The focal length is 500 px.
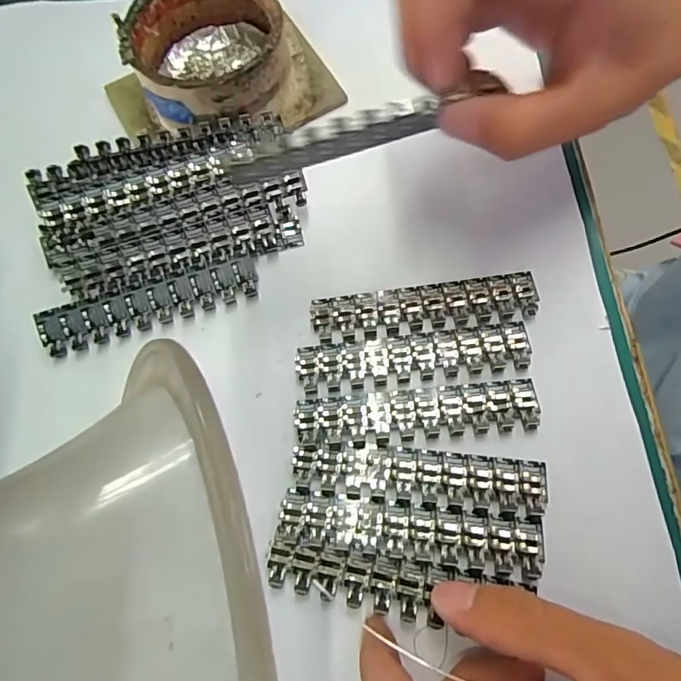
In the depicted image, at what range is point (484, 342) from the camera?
237 millimetres

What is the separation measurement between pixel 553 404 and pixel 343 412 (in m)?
0.10

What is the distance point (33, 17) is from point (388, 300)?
31.6 cm

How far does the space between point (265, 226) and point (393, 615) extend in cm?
19.1

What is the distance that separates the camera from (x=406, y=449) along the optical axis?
22.5 cm

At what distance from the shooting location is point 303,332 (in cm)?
24.8

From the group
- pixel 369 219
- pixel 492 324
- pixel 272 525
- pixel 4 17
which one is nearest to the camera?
pixel 272 525

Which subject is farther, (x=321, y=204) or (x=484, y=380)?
(x=321, y=204)

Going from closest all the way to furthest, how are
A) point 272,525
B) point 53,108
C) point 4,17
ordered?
1. point 272,525
2. point 4,17
3. point 53,108

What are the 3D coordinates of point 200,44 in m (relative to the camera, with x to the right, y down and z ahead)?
(-0.085, -0.180, 0.301)

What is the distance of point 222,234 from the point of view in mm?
255

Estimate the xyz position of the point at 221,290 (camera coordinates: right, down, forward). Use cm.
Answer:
(-6.0, -2.5, 25.2)

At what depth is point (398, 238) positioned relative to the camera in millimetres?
270

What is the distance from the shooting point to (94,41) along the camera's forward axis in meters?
0.35

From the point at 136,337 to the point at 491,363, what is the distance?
6.90 inches

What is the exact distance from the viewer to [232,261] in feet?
0.83

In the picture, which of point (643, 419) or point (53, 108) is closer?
point (643, 419)

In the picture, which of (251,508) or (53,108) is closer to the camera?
(251,508)

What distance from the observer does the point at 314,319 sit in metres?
0.25

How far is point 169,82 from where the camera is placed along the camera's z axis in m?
0.24

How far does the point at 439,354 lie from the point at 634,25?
144 millimetres

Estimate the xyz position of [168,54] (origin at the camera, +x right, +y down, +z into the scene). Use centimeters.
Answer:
(-10.2, -17.0, 29.6)

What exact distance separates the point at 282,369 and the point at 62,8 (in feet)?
0.99
